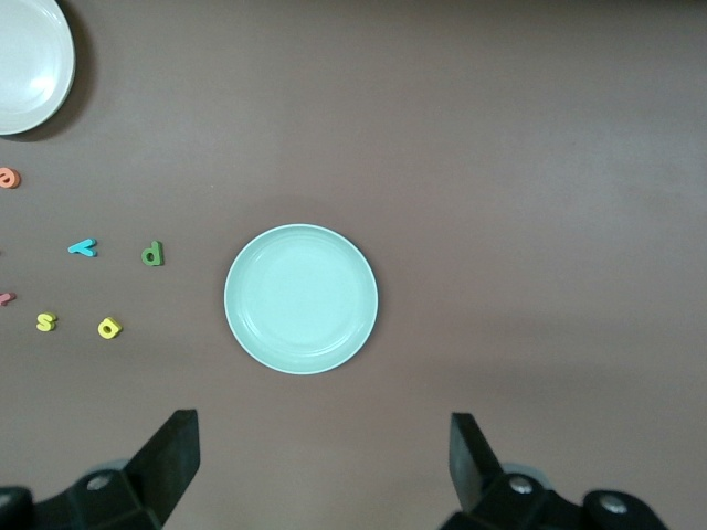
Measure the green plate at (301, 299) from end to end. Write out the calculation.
Real size ≈ 20.1 cm
Edge pixels: (224, 299), (379, 299)
Size in pixels = 379 - 224 = 155 px
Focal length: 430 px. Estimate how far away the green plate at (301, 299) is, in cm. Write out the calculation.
Distance = focal length × real size / size in pixels = 430 × 20.1 / 155 = 55.8 cm
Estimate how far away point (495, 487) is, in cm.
10.5
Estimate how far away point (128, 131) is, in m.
0.549
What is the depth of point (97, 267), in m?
0.575
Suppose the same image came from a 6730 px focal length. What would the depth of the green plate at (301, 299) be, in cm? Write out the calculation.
Distance = focal length × real size / size in pixels = 6730 × 20.1 / 155 = 872.7 cm
